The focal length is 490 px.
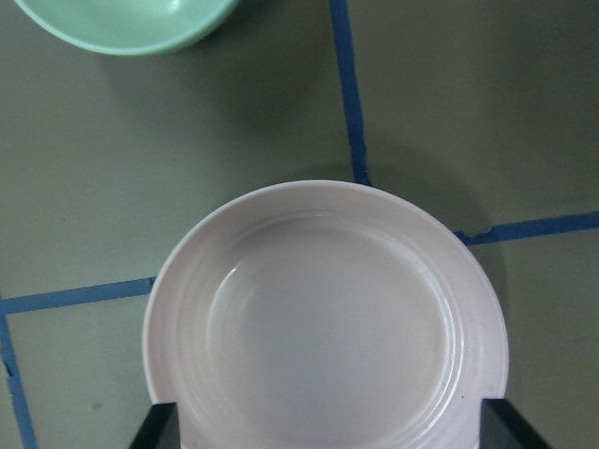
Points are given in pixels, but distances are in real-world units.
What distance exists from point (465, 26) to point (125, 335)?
28.8cm

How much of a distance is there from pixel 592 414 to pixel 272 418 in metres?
0.21

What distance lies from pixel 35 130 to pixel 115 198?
65mm

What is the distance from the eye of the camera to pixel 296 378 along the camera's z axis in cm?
31.7

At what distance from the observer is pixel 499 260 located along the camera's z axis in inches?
12.20

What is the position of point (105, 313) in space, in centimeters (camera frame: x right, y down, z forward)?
(-12.8, 5.9, 32.1)

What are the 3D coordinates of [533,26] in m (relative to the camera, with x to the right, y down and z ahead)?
(0.138, -0.117, 0.294)

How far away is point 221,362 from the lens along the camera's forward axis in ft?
1.02

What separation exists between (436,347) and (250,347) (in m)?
0.12

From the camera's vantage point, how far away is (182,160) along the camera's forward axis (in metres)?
0.31

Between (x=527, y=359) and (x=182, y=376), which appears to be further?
(x=527, y=359)

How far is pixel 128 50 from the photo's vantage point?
0.24m

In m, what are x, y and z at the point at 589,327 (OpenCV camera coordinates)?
(0.184, 0.065, 0.314)

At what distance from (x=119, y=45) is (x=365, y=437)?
276 millimetres

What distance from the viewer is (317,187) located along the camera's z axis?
27.9cm

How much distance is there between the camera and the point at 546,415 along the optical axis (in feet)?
1.05

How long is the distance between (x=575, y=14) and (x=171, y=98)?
9.64 inches

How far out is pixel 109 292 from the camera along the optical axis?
0.32 m

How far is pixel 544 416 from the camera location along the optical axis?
1.054 feet

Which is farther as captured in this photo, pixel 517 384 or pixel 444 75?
pixel 517 384
